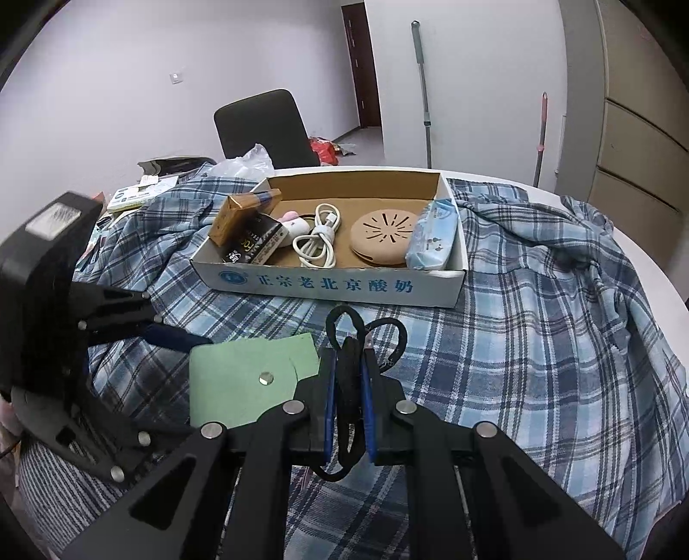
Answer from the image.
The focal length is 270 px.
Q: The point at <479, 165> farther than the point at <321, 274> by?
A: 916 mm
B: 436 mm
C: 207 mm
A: A
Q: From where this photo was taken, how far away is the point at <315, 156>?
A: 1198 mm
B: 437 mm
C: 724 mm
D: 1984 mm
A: A
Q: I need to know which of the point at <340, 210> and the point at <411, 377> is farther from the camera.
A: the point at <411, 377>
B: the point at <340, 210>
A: B
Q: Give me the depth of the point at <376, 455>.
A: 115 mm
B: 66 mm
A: B
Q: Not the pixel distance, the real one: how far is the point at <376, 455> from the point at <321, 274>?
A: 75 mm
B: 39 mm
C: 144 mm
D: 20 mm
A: C
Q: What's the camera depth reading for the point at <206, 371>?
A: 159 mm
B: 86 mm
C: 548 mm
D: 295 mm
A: A
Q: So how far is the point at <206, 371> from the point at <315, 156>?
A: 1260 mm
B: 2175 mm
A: A
